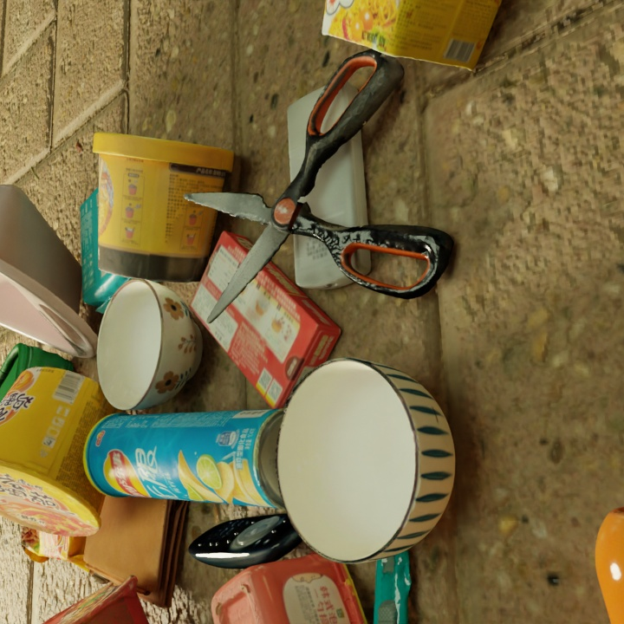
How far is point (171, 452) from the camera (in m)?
0.569
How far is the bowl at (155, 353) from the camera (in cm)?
69.5
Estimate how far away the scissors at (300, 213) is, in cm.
54.9
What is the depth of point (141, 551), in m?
0.700
